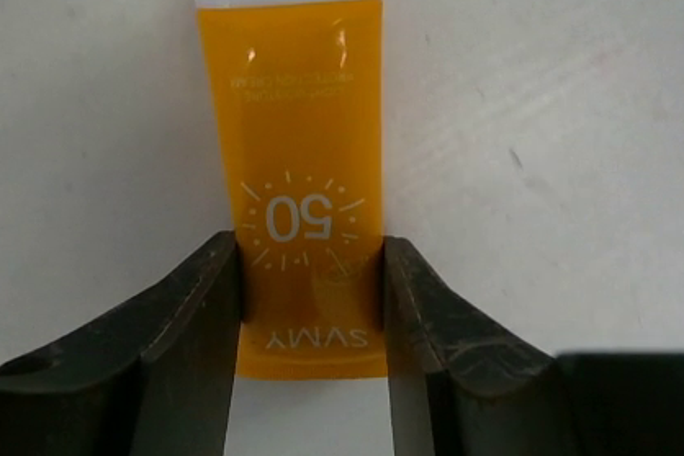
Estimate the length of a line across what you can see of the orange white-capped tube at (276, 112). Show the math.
Real size ≈ 3.1 cm
Endpoints: (217, 117), (380, 106)
Size in the image = √((380 − 217)² + (117 − 106)²) = 163 px
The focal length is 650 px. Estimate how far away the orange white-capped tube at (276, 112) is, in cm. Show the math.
Depth = focal length × real size / size in the image = 650 × 3.1 / 163 = 12.4 cm
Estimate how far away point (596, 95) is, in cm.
15.3
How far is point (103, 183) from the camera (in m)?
0.15
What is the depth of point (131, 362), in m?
0.08
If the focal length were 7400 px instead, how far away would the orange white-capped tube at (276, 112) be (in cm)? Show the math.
Depth = focal length × real size / size in the image = 7400 × 3.1 / 163 = 140.7 cm
